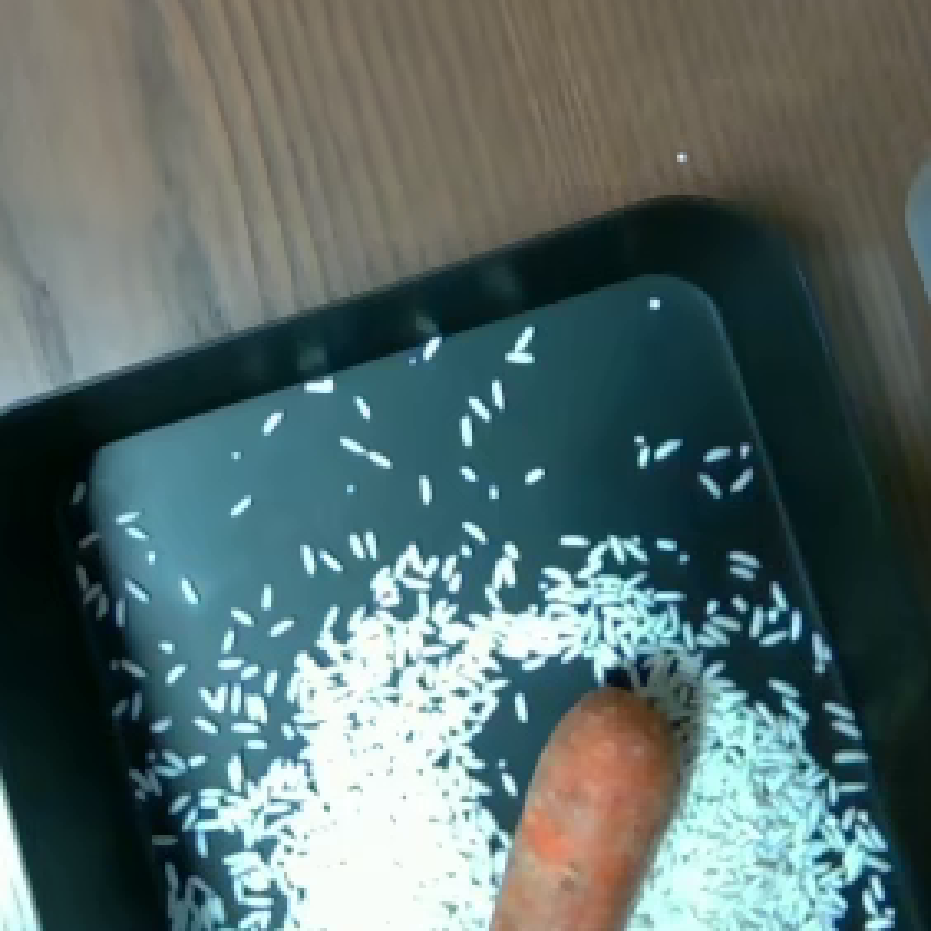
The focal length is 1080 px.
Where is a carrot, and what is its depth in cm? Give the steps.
Position in the image: (602, 797)
Edges: (526, 807), (652, 858)
Apparent span = √((652 − 526)² + (858 − 807)²) = 136 px
Real span ≈ 2.8 cm
Distance from the camera = focal length × real span / apparent span = 1080 × 2.8 / 136 = 22.2 cm
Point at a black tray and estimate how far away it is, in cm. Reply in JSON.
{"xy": [734, 374], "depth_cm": 24.6}
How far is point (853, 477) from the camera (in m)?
0.22
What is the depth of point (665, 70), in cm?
25.4
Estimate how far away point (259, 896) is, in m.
0.25
